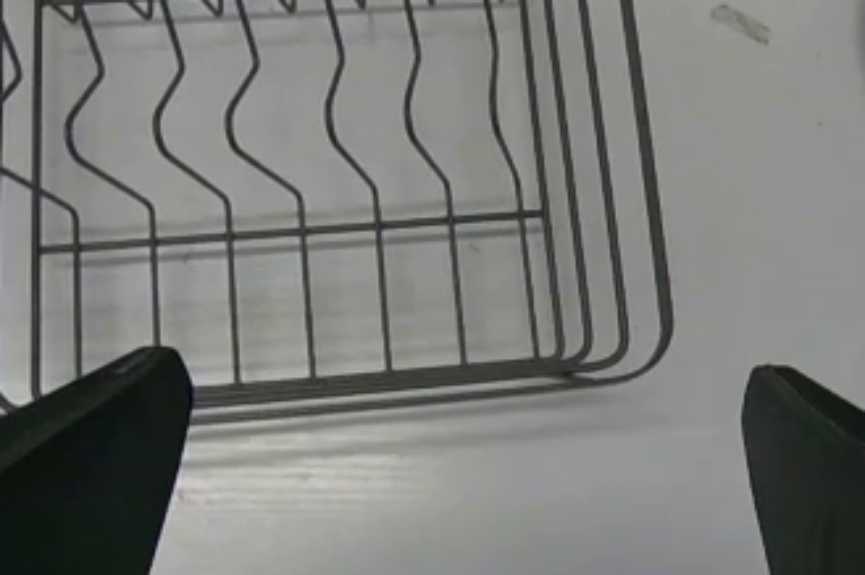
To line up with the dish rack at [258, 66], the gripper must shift left.
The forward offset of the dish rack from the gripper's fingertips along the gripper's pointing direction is 27 centimeters.
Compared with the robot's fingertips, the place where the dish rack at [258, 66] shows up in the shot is higher.
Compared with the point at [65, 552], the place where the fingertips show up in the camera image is higher.
